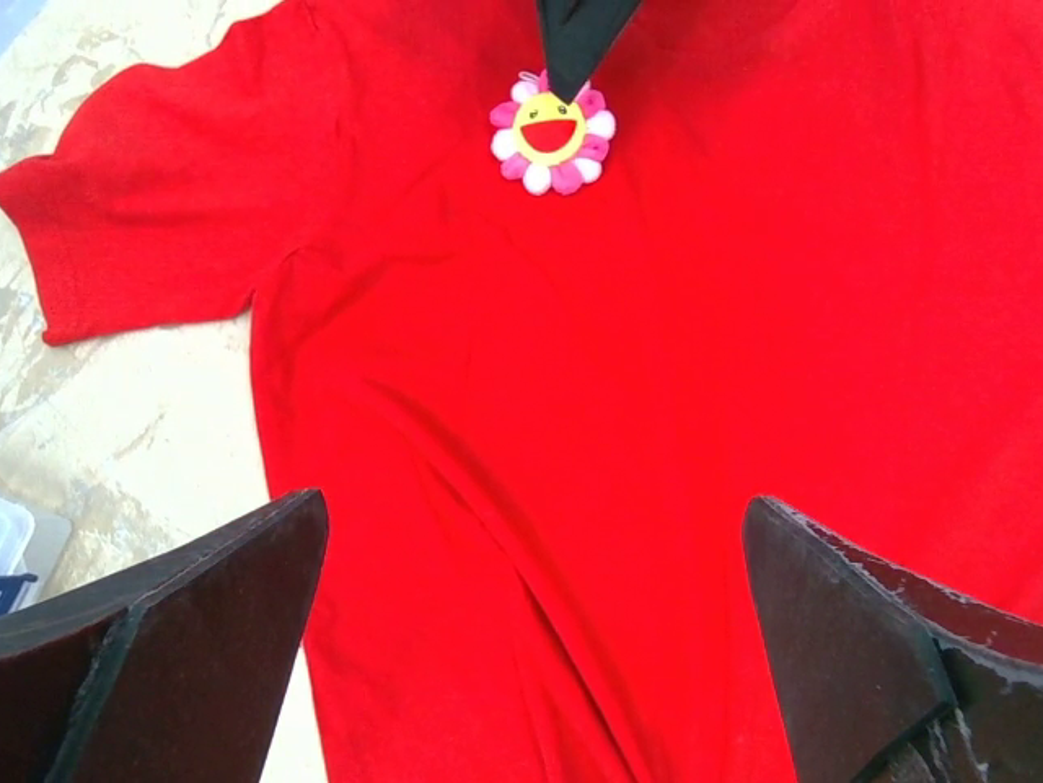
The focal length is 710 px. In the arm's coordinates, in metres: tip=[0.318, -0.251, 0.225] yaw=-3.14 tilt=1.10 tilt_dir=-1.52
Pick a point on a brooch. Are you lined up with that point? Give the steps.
Brooch: pixel (551, 137)
Going straight down, the gripper lands at: (587, 549)
Gap right in the image ≈ -0.018 m
Gap up in the image ≈ 0.217 m
Image right, in the arm's axes = (cos(yaw), sin(yaw)) = (cos(-3.14), sin(-3.14)) = (-1.000, -0.002)
Image up, in the arm's axes = (-sin(yaw), cos(yaw)) = (0.002, -1.000)
Move = gap right × image right + gap up × image up = -0.018 × (-1.000, -0.002) + 0.217 × (0.002, -1.000) = (0.018, -0.217) m
Goal = tip + move = (0.318, -0.251) + (0.018, -0.217) = (0.336, -0.468) m
Distance to move = √(0.018² + (-0.217)²) = 0.218 m
Lined up (within 0.02 m)? 0.218 ≥ 0.02, so no
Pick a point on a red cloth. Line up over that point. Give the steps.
Red cloth: pixel (916, 204)
Going straight down, the gripper lands at: (587, 549)
Gap right in the image ≈ 0.178 m
Gap up in the image ≈ 0.181 m
Image right, in the arm's axes = (cos(yaw), sin(yaw)) = (cos(-3.14), sin(-3.14)) = (-1.000, -0.002)
Image up, in the arm's axes = (-sin(yaw), cos(yaw)) = (0.002, -1.000)
Move = gap right × image right + gap up × image up = 0.178 × (-1.000, -0.002) + 0.181 × (0.002, -1.000) = (-0.178, -0.181) m
Goal = tip + move = (0.318, -0.251) + (-0.178, -0.181) = (0.140, -0.432) m
Distance to move = √((-0.178)² + (-0.181)²) = 0.254 m
Lined up already (within 0.02 m)? 0.254 ≥ 0.02, so no
